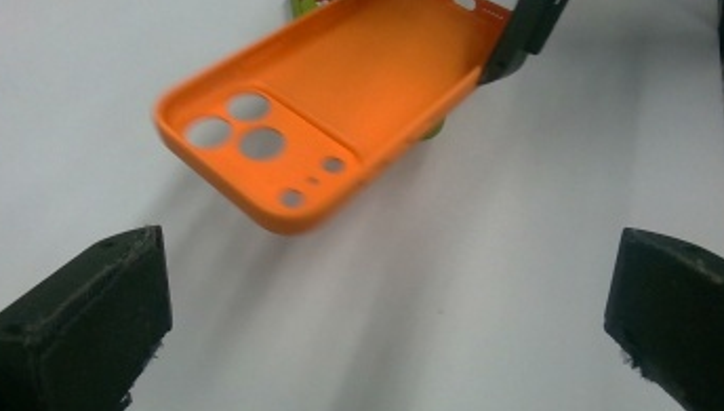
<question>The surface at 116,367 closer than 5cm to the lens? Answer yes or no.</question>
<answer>No</answer>
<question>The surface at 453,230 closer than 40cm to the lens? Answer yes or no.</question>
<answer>Yes</answer>
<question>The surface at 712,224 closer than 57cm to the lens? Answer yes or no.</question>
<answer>Yes</answer>
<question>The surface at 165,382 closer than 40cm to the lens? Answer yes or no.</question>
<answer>Yes</answer>
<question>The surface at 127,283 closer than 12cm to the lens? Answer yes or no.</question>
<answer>Yes</answer>
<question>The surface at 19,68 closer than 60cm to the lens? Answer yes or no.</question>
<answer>Yes</answer>
